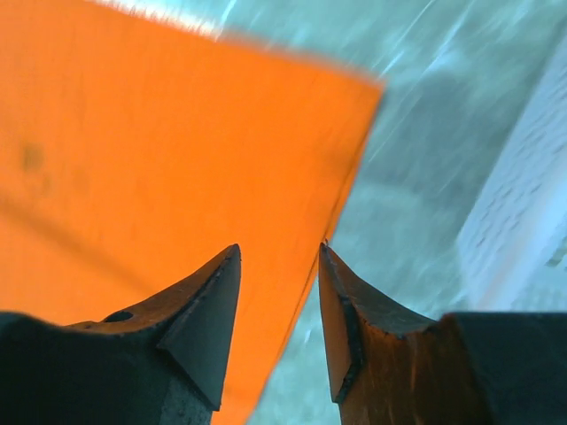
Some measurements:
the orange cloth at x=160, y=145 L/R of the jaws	left
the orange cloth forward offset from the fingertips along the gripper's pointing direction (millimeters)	98
